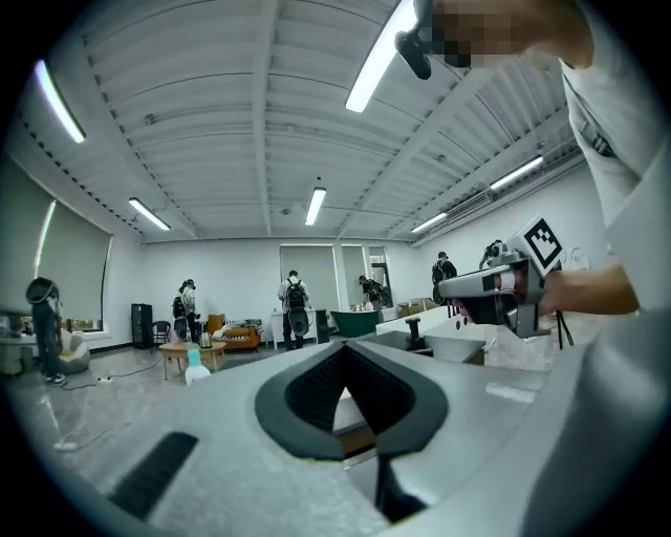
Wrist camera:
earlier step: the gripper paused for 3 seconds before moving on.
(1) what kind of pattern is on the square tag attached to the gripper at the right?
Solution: it has a blocky black and white pattern, like a fiducial marker.
(2) Which object has the greater depth, point (329, 302) or point (369, 241)? Tell me briefly.
Solution: That would be point (369, 241).
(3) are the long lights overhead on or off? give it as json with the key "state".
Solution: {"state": "on"}
(4) Which of these is closer to the viewer: the ceiling strip lights at (316, 207) or point (215, 314)? Tell me briefly.
Solution: The ceiling strip lights at (316, 207), it seems.
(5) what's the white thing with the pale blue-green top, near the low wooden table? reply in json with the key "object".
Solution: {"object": "bottle"}
(6) What's the range from the camera to point (327, 299)? (in m) Roughly is fine. Tell me briefly.
Solution: 4.4m, roughly.
(7) please estimate depth for point (296, 226)
(in m) Roughly is fine. Tell me briefly.
Solution: About 4.1m.
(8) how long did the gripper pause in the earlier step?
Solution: it paused for 3 seconds.
